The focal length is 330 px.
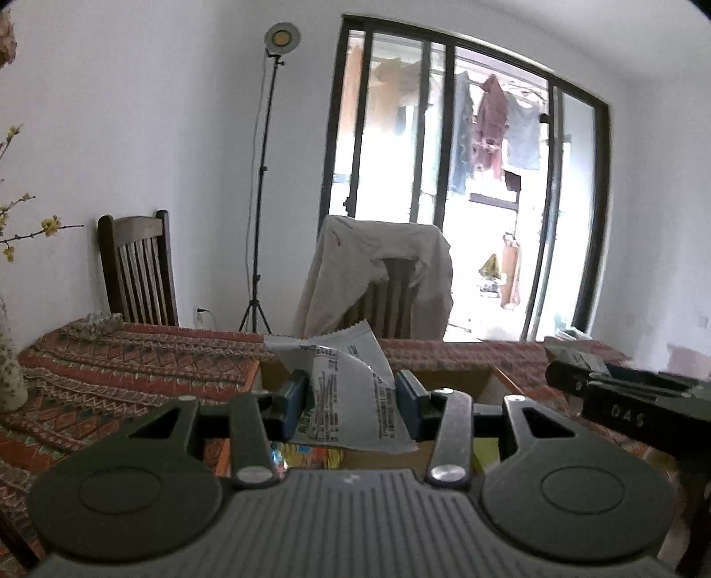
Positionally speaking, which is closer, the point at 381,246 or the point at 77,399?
the point at 77,399

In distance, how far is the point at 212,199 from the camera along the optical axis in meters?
1.592

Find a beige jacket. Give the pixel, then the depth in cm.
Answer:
(381, 276), 120.9 cm

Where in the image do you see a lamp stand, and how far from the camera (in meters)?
(259, 188), 1.603 meters

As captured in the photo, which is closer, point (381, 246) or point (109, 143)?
point (109, 143)

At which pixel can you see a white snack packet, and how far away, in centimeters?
[347, 391], 13.0 centimeters

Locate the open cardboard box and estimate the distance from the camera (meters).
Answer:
(457, 378), 0.434 meters

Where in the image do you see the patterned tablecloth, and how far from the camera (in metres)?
[133, 355], 0.481 metres

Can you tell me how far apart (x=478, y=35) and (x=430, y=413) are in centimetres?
255.6

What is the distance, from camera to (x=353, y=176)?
1919 mm

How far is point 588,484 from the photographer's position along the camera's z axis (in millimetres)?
46

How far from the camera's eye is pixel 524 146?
2.694 metres

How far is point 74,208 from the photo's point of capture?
0.532 metres

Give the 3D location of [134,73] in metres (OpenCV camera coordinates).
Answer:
(-0.621, -0.630, 0.623)

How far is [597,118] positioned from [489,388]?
117.24 inches

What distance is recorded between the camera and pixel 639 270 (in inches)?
79.80

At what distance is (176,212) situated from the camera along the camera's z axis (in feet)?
3.813

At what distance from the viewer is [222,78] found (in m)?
1.354

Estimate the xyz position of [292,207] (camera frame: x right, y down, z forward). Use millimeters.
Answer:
(-357, -508, 1844)

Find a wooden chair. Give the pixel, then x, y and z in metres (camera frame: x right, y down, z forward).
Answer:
[137, 266], at (-0.651, -0.088, 0.844)

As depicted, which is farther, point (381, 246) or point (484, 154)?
point (484, 154)

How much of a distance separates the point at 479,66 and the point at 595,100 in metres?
1.103

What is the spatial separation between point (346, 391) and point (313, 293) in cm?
108.2
